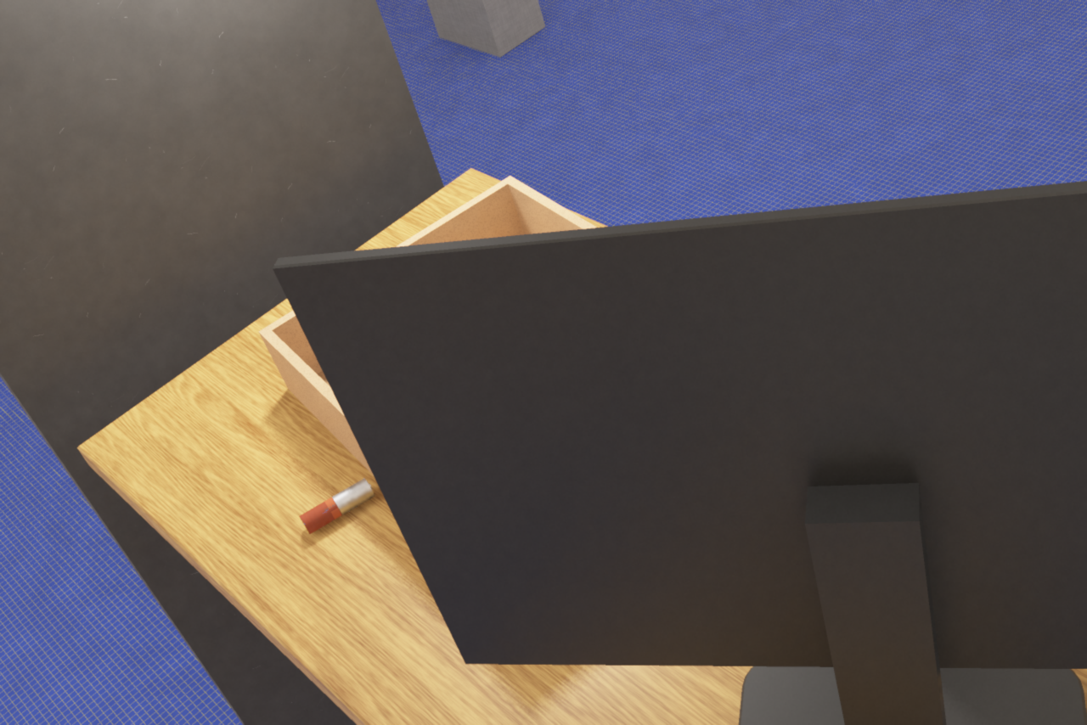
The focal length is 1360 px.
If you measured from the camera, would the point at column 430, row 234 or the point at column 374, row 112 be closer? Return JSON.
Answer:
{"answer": "point at column 430, row 234"}
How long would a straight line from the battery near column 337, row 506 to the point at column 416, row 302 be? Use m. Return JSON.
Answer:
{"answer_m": 0.54}
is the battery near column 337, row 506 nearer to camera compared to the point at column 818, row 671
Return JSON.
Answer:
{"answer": false}
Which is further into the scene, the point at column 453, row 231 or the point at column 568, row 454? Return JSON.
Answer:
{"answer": "point at column 453, row 231"}
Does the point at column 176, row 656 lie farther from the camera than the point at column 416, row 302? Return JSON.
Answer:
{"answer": true}
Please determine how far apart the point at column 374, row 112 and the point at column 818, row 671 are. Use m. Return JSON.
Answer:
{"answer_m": 0.89}
